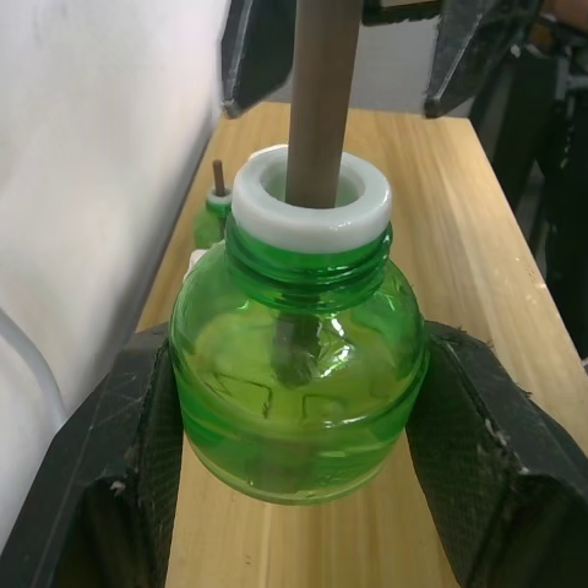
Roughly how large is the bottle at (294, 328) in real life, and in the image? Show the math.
Actual size ≈ 5.8 cm
Endpoints: (262, 151), (326, 499)
Apparent size = √((326 − 262)² + (499 − 151)²) = 354 px
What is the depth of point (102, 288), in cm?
31.7
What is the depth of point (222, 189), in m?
0.354
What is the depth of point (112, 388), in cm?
6.9
